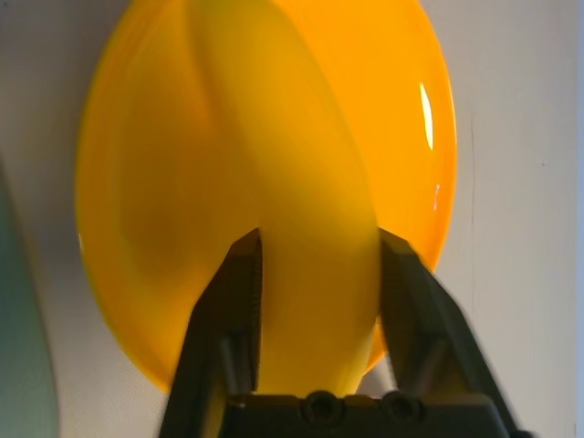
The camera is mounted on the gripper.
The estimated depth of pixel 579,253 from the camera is 52.7cm.
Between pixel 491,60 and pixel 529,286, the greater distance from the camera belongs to pixel 529,286.
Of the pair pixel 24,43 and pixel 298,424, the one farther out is pixel 24,43.
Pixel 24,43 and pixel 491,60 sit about 35.0cm from each other.
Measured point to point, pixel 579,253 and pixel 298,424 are 63.8cm apart.
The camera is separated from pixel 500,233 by 33.9cm.
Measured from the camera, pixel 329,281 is 10.4cm away.
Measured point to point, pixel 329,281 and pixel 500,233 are 30.3cm apart.
